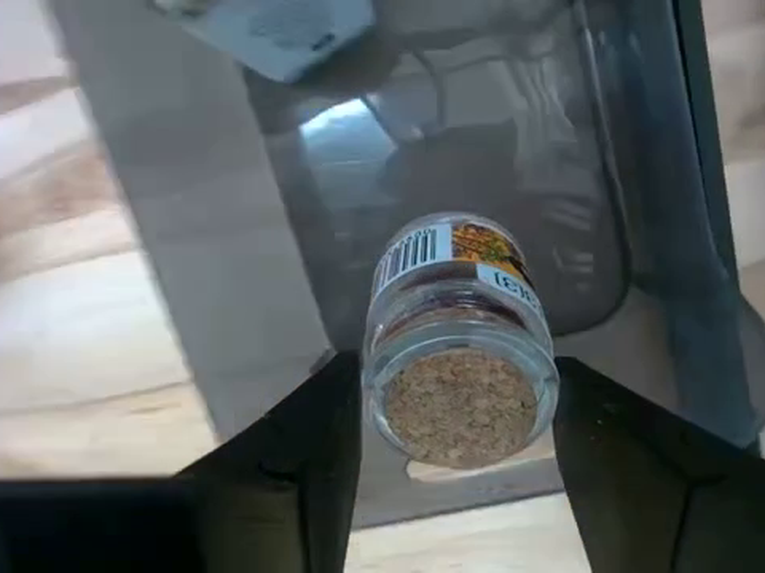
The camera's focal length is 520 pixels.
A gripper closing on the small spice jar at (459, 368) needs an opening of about 37 millimetres.
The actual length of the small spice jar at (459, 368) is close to 58 millimetres.
